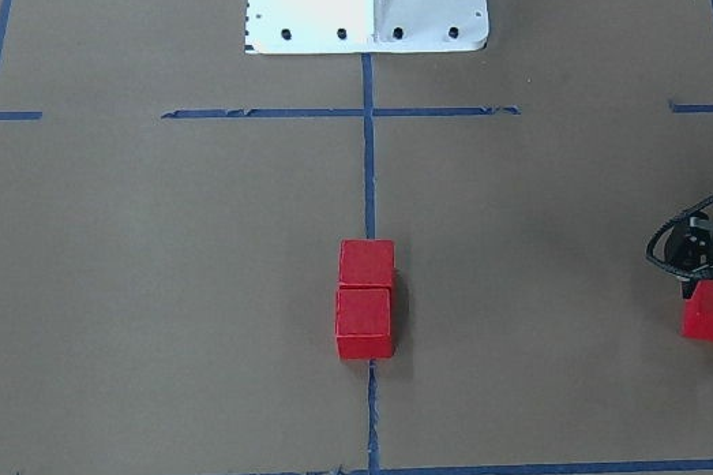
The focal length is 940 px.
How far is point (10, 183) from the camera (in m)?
0.945
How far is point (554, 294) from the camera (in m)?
0.917
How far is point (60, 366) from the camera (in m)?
0.867
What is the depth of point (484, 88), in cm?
101.6
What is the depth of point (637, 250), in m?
0.940
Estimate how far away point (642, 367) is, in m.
0.888
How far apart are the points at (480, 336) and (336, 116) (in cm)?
29.6
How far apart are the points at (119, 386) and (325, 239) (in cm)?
24.1
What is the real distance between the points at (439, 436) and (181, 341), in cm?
25.8
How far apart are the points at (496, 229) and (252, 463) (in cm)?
33.4
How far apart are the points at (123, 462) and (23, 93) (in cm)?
42.8
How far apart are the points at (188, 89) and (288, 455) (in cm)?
43.0
